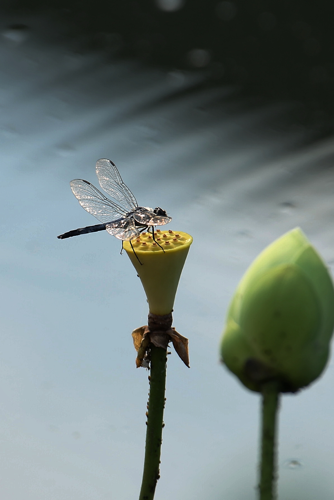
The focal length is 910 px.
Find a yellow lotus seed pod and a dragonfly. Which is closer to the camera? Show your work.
Yellow lotus seed pod: pixel (159, 265), depth ≈ 29.3 cm
Dragonfly: pixel (113, 211), depth ≈ 37.9 cm
Comparison: 29.3 < 37.9
Answer: yellow lotus seed pod
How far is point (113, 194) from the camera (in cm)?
39.7
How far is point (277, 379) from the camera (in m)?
0.20
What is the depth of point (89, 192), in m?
0.38
